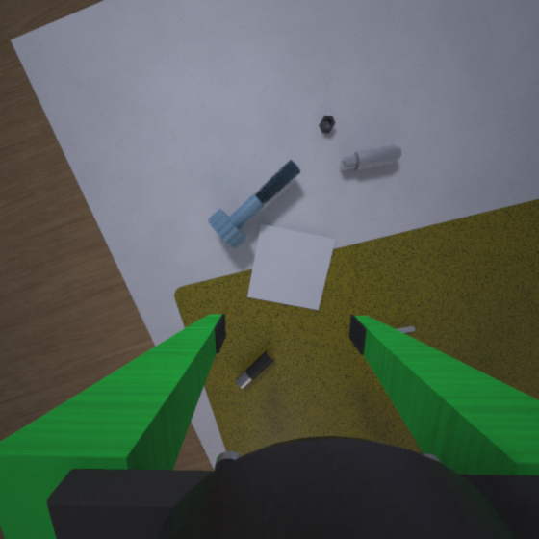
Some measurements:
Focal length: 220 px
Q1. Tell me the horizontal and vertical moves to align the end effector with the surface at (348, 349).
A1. 3 inches to the right / 3 inches down

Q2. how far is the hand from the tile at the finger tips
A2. 4 inches

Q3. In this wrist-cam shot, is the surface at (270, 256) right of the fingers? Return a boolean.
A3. false

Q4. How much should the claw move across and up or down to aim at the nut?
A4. 2 inches to the right / 6 inches up

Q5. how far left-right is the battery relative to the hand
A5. 1 inch to the left

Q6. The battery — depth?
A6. 10 inches

